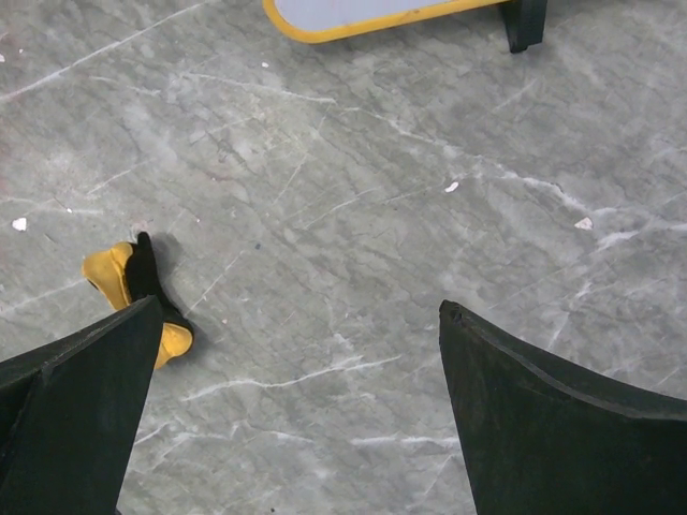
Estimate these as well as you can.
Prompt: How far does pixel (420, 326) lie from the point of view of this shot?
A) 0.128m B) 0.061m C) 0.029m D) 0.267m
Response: D)

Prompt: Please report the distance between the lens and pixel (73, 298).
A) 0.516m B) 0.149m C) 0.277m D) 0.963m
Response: C)

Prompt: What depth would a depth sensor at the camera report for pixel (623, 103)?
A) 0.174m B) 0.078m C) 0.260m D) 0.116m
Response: C)

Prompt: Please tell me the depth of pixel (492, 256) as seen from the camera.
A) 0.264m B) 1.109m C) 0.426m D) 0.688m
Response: A)

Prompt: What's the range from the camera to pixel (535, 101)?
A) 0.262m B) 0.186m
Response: A)

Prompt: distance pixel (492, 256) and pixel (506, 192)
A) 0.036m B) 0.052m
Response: A)

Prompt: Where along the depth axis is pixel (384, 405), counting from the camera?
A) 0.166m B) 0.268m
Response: B)

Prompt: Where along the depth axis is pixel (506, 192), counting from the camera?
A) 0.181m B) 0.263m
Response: B)

